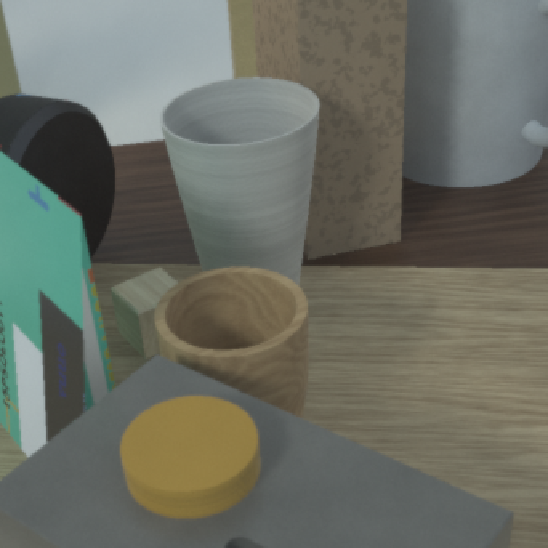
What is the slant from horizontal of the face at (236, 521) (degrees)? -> Roughly 0°.
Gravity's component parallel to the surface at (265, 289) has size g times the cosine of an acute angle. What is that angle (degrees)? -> Roughly 0°.
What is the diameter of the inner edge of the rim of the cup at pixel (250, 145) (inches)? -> Roughly 2.4 inches.
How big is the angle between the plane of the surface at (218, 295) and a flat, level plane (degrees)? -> Roughly 89°.
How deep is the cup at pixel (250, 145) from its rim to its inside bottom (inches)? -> Roughly 3.4 inches.
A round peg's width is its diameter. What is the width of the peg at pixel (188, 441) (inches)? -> Roughly 1.4 inches.
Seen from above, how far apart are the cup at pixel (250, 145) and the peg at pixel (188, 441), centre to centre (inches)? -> Roughly 7.2 inches.
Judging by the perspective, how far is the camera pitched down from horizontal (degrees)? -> Roughly 34°.
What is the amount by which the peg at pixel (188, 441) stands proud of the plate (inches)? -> Roughly 0.4 inches.
